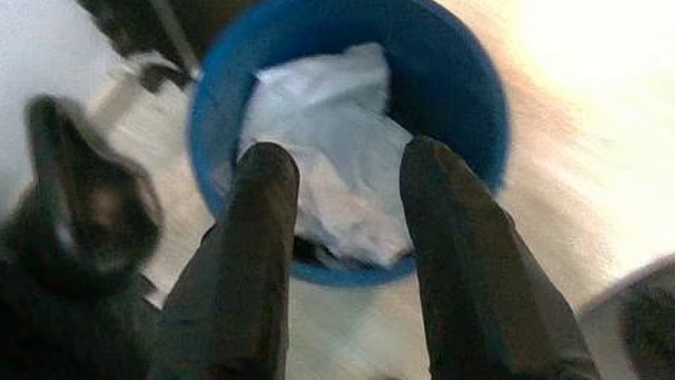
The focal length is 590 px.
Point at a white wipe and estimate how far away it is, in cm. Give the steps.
Location: (318, 108)
Edge pixels: (300, 58), (360, 260)
Size in the image = √((360 - 300)² + (260 - 58)²) = 211 px
Actual size ≈ 23.1 cm
Depth = focal length · actual size / size in the image = 590 · 23.1 / 211 = 64.6 cm
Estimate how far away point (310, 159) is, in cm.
67.4
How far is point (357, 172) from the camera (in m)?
0.661
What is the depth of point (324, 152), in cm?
68.0
